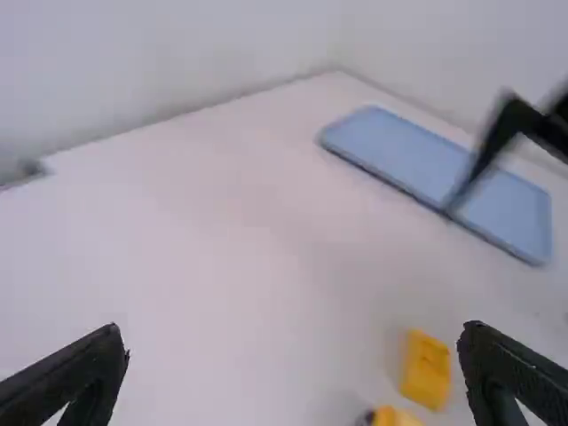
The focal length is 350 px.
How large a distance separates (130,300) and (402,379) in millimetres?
227

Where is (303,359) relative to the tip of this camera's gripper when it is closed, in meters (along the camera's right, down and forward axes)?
(0.009, 0.079, 0.179)

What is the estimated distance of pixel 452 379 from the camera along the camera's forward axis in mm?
297

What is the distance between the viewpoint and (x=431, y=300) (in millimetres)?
363

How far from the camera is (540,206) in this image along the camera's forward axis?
1.993 feet

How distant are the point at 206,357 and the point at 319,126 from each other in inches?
18.16

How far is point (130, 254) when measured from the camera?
0.304 metres

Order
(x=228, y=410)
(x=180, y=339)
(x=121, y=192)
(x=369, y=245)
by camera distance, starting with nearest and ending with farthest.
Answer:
(x=228, y=410) < (x=180, y=339) < (x=121, y=192) < (x=369, y=245)

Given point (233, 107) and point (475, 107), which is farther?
point (475, 107)

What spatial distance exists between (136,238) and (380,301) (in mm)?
242

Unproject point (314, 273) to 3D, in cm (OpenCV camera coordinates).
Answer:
(2.3, 5.7, 34.6)

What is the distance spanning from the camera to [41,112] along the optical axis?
365mm

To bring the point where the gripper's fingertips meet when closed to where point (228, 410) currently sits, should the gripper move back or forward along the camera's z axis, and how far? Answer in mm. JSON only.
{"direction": "forward", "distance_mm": 136}

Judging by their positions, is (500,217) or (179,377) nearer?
(179,377)

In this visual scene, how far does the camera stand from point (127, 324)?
25.6 centimetres

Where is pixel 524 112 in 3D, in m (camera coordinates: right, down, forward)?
(0.122, -0.054, 0.179)

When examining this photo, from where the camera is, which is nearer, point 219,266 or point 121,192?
point 219,266

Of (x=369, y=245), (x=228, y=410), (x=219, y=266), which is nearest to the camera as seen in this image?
(x=228, y=410)

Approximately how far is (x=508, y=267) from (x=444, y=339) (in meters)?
0.189

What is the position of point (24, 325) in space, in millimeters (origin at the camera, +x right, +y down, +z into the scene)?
(-184, 75, 237)

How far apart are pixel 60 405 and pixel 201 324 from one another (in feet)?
0.686

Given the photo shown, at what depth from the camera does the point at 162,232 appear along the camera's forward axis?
0.334 m

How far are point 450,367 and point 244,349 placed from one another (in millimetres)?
168

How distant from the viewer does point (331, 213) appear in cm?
43.0

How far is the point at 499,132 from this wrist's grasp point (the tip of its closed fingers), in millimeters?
166

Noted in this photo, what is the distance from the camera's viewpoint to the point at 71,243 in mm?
296

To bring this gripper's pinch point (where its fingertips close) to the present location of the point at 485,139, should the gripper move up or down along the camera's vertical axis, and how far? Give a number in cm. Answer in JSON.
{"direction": "up", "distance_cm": 7.8}
